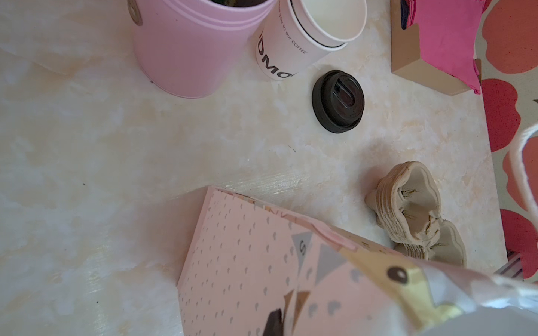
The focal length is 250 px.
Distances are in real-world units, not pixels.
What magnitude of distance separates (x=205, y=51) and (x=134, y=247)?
196 mm

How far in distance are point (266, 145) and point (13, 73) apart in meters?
0.25

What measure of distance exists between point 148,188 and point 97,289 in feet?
0.34

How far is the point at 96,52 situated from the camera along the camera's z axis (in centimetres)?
27.1

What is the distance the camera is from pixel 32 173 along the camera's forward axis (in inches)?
9.41

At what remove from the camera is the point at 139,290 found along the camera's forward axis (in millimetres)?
263

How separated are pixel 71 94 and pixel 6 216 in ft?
0.38

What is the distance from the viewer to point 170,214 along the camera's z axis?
28.4 cm

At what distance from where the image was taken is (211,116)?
31.6 cm

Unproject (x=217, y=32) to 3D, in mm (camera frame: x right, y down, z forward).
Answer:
(-37, -91, 188)

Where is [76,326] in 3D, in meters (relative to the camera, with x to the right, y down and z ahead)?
(-0.180, 0.140, 0.239)

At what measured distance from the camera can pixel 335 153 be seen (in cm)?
39.5

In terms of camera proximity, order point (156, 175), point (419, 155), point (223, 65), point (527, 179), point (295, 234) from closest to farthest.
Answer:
point (295, 234), point (223, 65), point (156, 175), point (419, 155), point (527, 179)

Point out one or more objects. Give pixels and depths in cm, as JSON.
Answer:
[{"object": "napkin box", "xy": [433, 38], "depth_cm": 46.5}]

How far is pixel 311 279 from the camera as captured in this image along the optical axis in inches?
3.43

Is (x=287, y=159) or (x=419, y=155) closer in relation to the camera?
(x=287, y=159)

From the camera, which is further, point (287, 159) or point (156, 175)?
point (287, 159)

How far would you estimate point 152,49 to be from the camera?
23.3 cm
